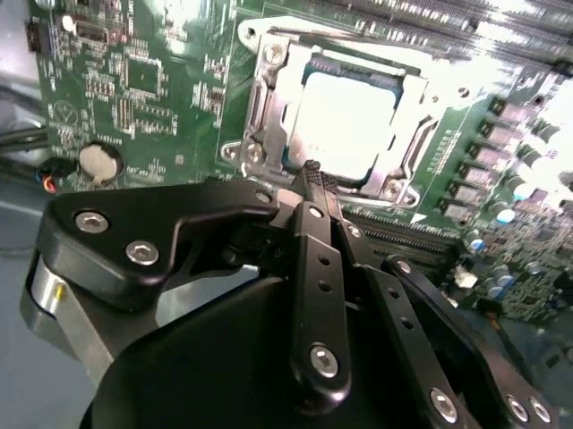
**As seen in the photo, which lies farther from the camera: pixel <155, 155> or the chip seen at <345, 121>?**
pixel <155, 155>

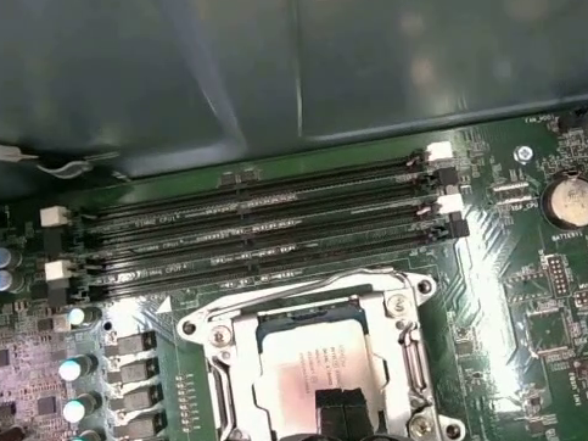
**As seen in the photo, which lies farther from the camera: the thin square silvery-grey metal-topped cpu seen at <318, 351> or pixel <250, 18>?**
thin square silvery-grey metal-topped cpu seen at <318, 351>

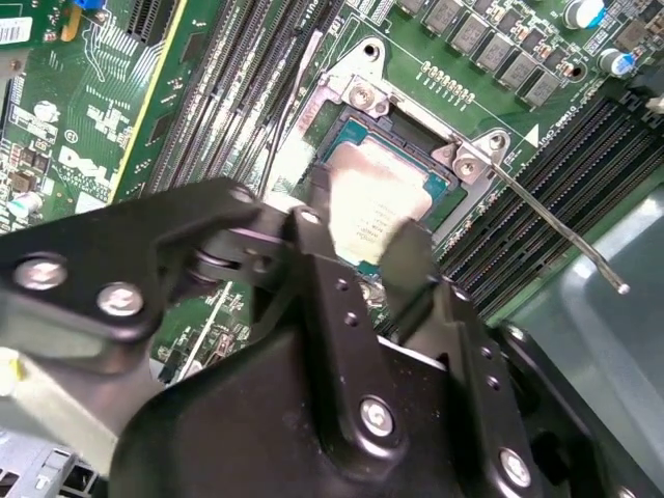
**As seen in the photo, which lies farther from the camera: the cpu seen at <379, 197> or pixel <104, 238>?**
cpu seen at <379, 197>

